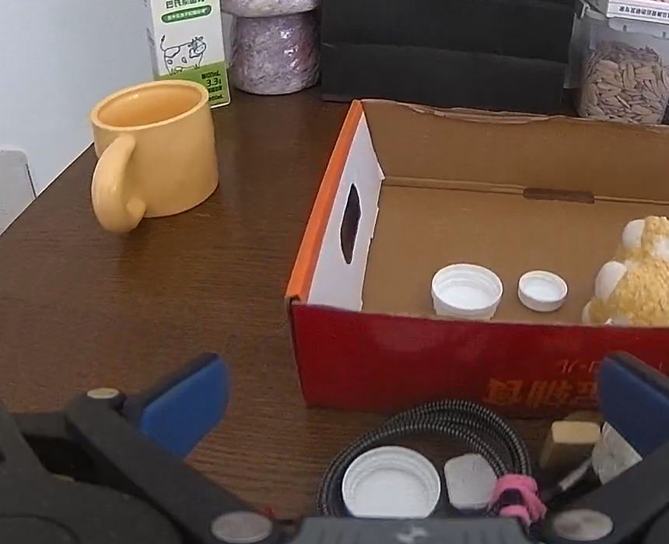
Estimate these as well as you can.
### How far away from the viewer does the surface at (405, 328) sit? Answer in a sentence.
The z-distance from the camera to the surface at (405, 328) is 24.2 cm.

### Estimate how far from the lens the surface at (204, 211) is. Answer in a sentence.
Measured from the camera, the surface at (204, 211) is 44.2 cm away.

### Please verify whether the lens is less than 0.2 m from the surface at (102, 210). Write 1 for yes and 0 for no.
0

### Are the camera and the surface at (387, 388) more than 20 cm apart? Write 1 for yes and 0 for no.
1

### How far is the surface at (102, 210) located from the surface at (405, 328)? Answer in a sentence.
The actual distance between the surface at (102, 210) and the surface at (405, 328) is close to 23.7 cm.

